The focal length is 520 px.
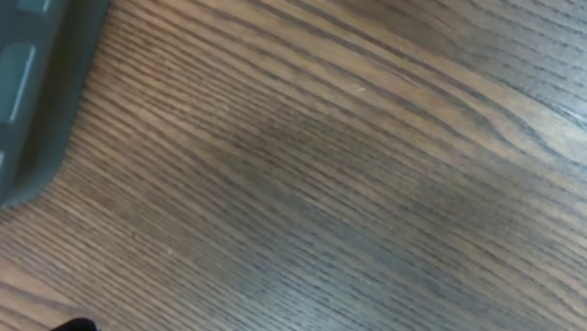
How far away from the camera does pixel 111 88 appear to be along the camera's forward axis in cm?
22.2

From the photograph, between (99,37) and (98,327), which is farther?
(98,327)

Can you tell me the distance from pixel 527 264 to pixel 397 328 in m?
0.056

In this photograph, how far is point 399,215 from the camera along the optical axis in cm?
19.2

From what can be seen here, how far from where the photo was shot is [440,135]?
0.183 metres

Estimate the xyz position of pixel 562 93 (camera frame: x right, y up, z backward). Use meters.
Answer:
(0.092, 0.025, -0.167)

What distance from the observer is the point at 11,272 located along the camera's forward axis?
251 mm

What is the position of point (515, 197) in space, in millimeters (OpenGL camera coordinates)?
(80, -12, -177)

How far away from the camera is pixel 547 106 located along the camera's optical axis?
0.556 ft

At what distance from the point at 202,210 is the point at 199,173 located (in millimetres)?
15

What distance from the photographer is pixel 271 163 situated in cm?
20.5

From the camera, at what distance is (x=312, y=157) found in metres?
0.199

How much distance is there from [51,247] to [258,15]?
0.448ft

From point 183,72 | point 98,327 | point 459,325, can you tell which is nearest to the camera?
point 459,325

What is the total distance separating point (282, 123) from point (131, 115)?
0.063 meters

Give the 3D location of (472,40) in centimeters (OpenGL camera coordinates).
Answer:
(6.3, 4.4, -17.5)

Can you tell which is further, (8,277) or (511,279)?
(8,277)

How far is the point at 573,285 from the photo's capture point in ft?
0.574

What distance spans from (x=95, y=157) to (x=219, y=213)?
5.8 cm

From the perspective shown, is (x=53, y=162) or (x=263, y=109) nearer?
(x=263, y=109)

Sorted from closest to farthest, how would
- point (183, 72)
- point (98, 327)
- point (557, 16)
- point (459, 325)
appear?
point (557, 16) → point (459, 325) → point (183, 72) → point (98, 327)

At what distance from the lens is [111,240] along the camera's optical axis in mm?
232

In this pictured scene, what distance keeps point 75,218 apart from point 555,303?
0.198 m
